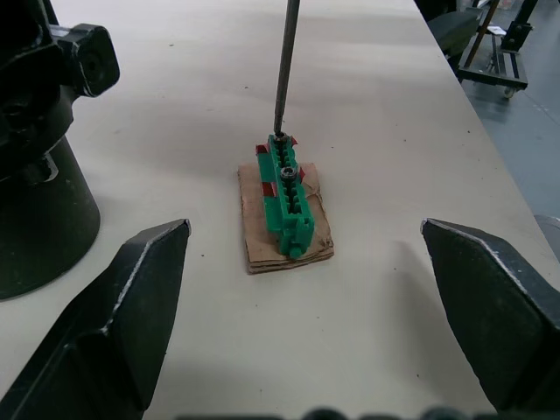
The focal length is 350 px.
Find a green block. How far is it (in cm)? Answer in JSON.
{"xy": [290, 222], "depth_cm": 9.8}
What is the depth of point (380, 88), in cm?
19.5
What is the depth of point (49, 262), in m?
0.095
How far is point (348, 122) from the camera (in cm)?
16.8
